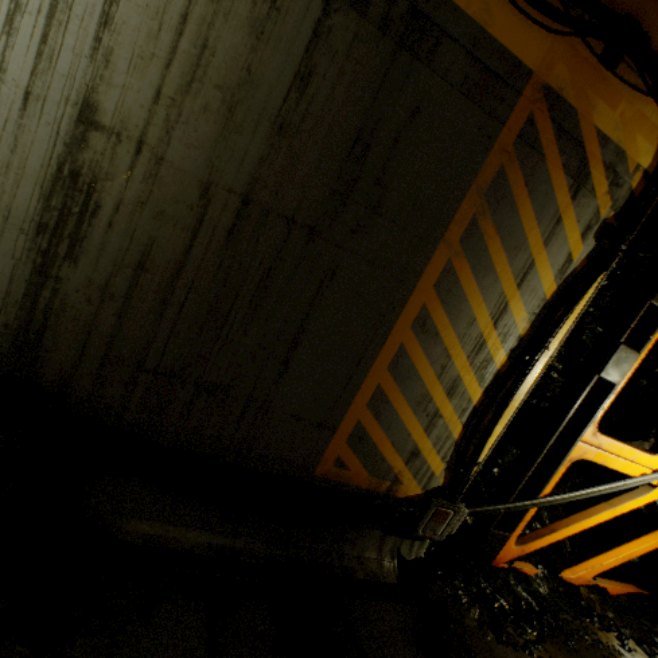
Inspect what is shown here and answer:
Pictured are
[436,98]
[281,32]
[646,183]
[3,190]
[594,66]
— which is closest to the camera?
[3,190]

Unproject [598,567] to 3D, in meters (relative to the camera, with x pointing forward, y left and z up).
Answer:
(7.30, -4.44, -3.97)

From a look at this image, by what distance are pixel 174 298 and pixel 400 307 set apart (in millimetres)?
2179

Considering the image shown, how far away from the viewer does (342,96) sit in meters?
3.57

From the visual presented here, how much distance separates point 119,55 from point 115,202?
99 cm

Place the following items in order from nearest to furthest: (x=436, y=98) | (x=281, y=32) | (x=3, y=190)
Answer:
1. (x=3, y=190)
2. (x=281, y=32)
3. (x=436, y=98)

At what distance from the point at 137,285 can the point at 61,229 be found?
685mm

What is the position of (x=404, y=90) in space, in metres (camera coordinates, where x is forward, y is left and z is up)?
(3.72, -0.61, 1.97)

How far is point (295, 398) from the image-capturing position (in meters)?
4.36

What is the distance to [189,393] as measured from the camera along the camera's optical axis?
3.97 m

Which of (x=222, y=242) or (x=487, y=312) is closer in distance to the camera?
(x=222, y=242)

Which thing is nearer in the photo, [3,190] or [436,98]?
[3,190]

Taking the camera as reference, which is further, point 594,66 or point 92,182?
point 594,66

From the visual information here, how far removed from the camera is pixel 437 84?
3792 millimetres

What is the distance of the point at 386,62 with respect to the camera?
3602 mm

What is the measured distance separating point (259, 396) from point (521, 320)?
3012mm

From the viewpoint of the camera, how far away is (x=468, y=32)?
374cm

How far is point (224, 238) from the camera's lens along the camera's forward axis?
363 cm

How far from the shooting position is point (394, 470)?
5.12 m

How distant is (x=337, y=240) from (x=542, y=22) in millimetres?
2501

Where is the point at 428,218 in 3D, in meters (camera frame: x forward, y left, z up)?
(4.17, -0.92, 1.03)

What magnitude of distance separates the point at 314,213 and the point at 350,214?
339 mm

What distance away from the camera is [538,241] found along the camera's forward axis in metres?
4.66
